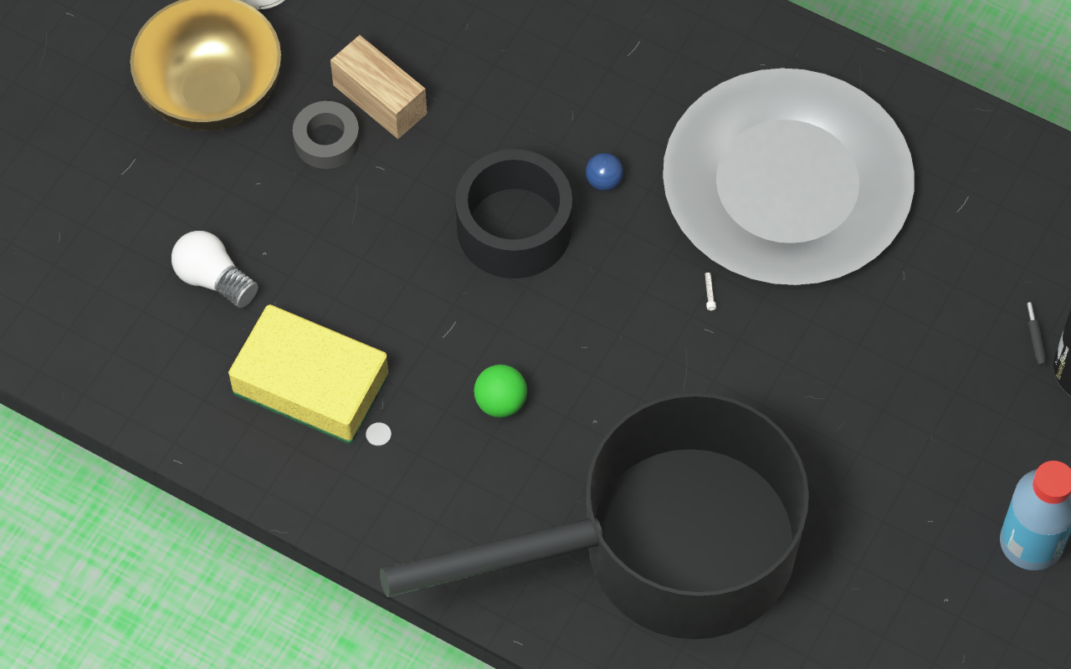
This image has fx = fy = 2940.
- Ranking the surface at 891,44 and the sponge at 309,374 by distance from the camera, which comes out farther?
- The surface at 891,44
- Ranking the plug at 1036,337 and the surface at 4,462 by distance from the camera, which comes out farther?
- The surface at 4,462
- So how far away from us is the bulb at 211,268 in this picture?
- 240 centimeters
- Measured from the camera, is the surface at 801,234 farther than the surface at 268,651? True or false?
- False
